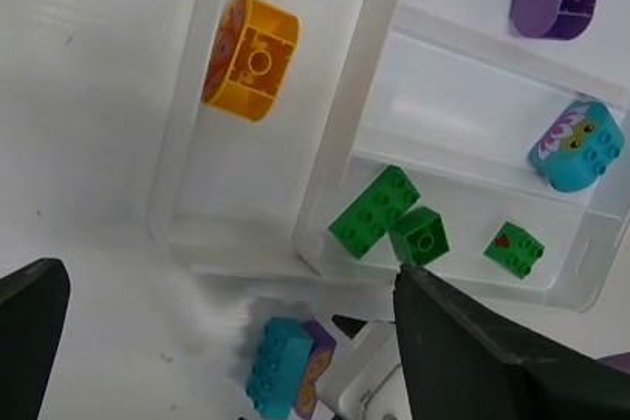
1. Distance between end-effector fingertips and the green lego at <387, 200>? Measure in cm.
28.3 centimetres
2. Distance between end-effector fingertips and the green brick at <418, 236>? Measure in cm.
30.0 centimetres
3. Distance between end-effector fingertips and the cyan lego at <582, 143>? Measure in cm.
37.7 centimetres
